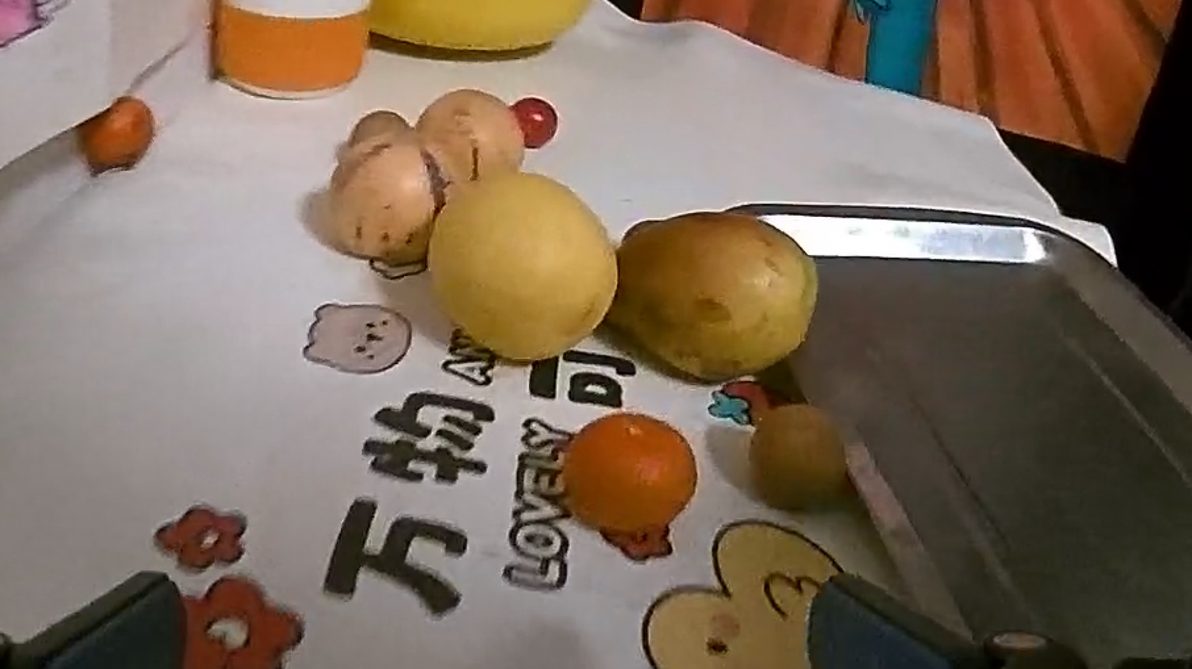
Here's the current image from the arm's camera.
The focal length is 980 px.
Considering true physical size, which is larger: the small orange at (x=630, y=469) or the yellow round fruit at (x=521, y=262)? yellow round fruit
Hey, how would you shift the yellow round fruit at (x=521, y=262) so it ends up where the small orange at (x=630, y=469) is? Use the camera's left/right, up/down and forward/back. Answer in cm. right 2.5, down 5.4, back 4.2
